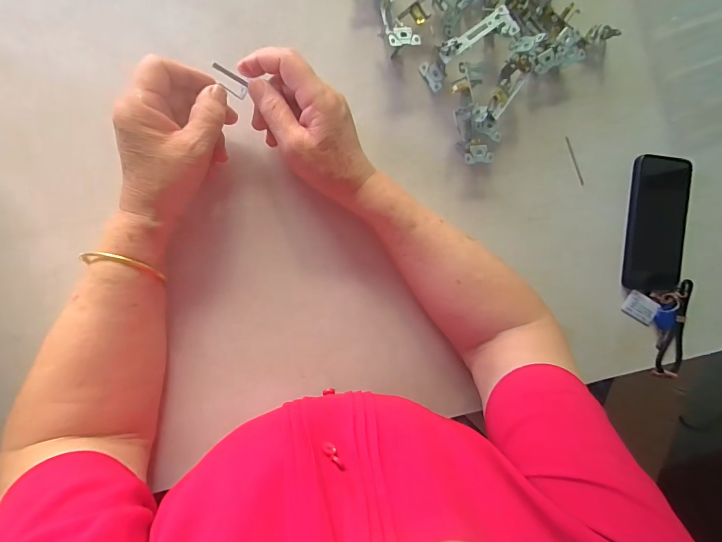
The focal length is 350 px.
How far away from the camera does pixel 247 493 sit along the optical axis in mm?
233

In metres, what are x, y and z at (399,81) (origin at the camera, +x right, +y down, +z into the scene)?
(0.042, -0.205, 0.383)

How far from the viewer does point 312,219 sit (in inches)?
14.87

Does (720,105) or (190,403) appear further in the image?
(720,105)

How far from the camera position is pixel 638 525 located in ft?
0.648

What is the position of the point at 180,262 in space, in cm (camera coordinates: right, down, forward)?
(-18.1, -0.9, 35.7)

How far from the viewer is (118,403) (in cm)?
31.1

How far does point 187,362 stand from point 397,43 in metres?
0.382

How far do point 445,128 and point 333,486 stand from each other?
360mm

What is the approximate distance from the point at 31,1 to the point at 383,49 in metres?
0.331

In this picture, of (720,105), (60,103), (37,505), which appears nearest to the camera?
(37,505)

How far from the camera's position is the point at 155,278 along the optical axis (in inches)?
12.69

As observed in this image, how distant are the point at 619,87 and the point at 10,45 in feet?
2.118

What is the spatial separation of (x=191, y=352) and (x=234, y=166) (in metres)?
0.196

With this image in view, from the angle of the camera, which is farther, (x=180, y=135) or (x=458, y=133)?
(x=458, y=133)

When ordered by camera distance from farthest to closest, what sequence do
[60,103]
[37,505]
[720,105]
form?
1. [720,105]
2. [60,103]
3. [37,505]

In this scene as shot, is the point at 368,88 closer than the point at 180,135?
No

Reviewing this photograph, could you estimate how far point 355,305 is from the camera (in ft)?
1.281

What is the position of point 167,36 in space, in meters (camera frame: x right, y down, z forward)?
(-0.187, -0.227, 0.349)

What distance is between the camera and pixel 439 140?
39.4cm

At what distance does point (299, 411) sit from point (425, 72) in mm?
368

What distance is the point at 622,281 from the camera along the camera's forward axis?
1.450ft

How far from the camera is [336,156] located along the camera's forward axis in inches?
12.26
